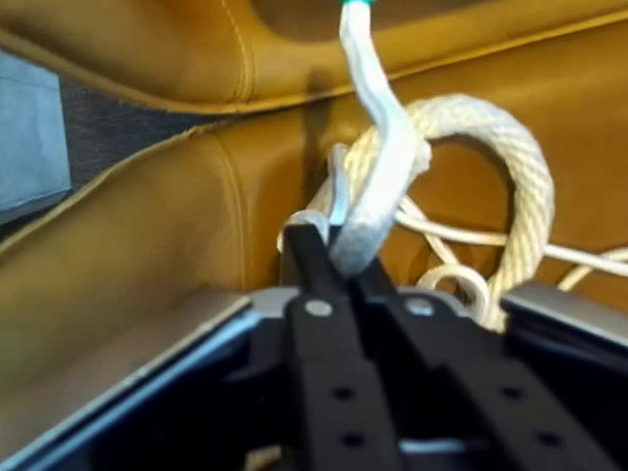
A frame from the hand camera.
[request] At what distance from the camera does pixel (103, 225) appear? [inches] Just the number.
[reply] 10.5
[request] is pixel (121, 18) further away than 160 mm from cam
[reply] Yes
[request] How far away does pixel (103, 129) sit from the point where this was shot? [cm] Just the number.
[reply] 105.1
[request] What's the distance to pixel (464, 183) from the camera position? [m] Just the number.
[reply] 0.413
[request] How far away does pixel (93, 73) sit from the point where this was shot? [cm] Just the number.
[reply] 24.4
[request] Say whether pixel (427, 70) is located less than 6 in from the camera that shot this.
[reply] No
